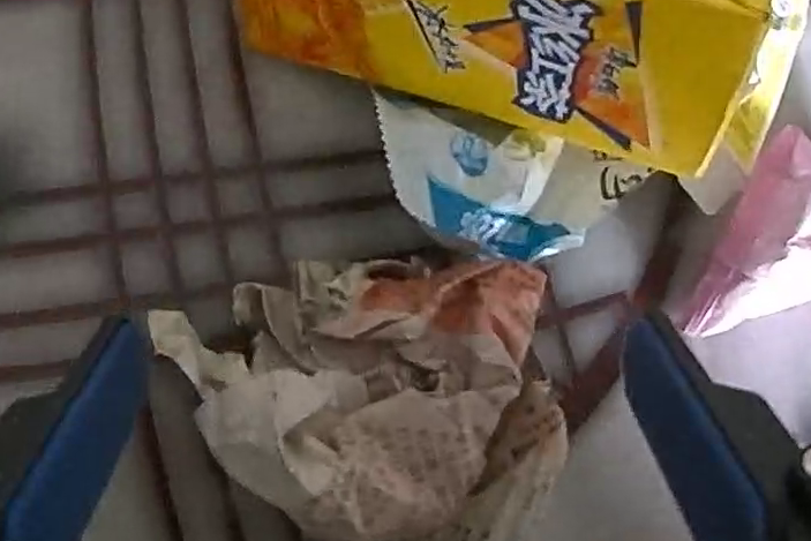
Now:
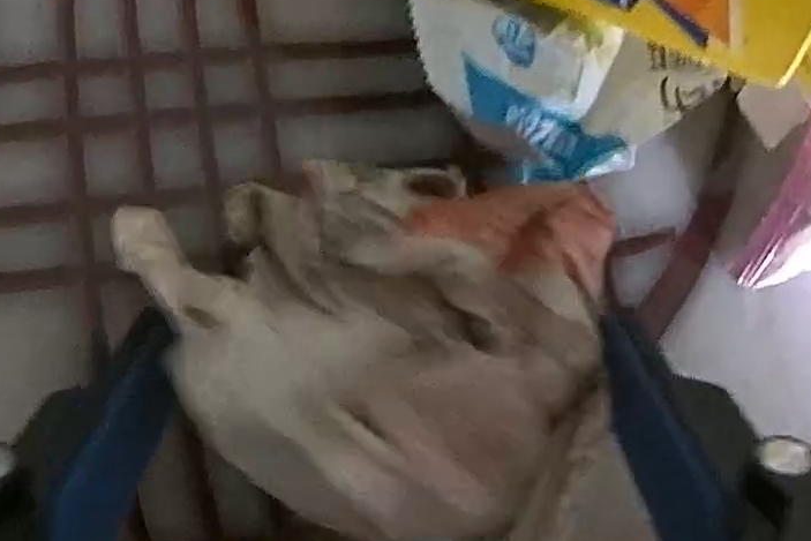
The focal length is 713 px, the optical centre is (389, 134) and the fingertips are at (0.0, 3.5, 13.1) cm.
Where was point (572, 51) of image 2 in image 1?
[519, 158]
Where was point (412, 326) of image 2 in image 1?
[378, 380]
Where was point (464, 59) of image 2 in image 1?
[426, 176]
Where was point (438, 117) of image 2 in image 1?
[409, 219]
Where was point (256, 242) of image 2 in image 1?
[259, 326]
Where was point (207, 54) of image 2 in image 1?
[217, 172]
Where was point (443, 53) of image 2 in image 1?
[409, 173]
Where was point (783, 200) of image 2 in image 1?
[719, 262]
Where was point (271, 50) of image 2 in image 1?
[270, 166]
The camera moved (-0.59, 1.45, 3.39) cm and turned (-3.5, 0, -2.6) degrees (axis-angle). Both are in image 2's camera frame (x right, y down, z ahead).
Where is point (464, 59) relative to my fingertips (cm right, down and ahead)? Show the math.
In image 1: (426, 176)
Lens distortion: small
Without the rotation = (426, 176) rotated by (3.5, 0, 2.6) degrees = (425, 134)
Disparity in y = 134 - 59 = 75 px
Pixels from centre = 134 - 134 = 0 px
Depth = (focal length × move down - pixels from centre × move ahead) / disparity = (713 × 1.45 - 0 × 3.39) / 75 = (1033.85 - 0) / 75 = 1033.85 / 75 = 13.8 cm
Right of the camera = (x - centre x) × depth / focal length = (464 - 389) × 13.8 / 713 = 1.5 cm
Down from the camera = (y - centre y) × depth / focal length = (59 - 134) × 13.8 / 713 = -1.5 cm
Offset = (right, down, depth) - fingertips = (1.5, -1.5, 13.8) - (0.0, 3.5, 13.1) = (1.5, -5.0, 0.7) cm
If I closed now, would that point be between the fingertips? no
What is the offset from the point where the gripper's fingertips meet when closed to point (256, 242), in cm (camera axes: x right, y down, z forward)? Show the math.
In image 1: (259, 326)
Lens distortion: too large to triangulate
Depth by eye ≈ 13.6 cm
Right of the camera = (x - centre x) × depth / focal length = (256 - 389) × 13.6 / 713 = -2.5 cm
Down from the camera = (y - centre y) × depth / focal length = (242 - 134) × 13.6 / 713 = 2.1 cm
Offset = (right, down, depth) - fingertips = (-2.5, 2.1, 13.6) - (0.0, 3.5, 13.1) = (-2.5, -1.4, 0.5) cm
If I closed now, would that point be between the fingertips? maybe
